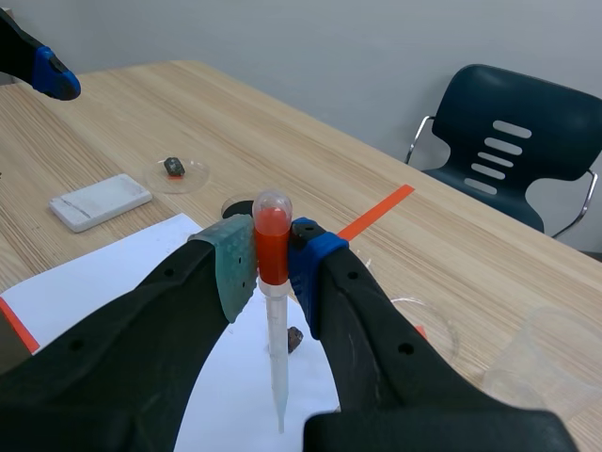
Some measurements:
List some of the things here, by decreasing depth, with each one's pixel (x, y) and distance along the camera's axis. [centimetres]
1. dark green chair: [505, 131]; 111.3 cm
2. clear petri dish: [197, 174]; 55.3 cm
3. clear petri dish: [242, 202]; 51.2 cm
4. white rectangular box: [83, 209]; 44.1 cm
5. clear petri dish: [426, 317]; 41.3 cm
6. dark brown rock: [295, 336]; 34.8 cm
7. clear plastic cup: [575, 353]; 33.7 cm
8. white paper sheet: [230, 408]; 30.6 cm

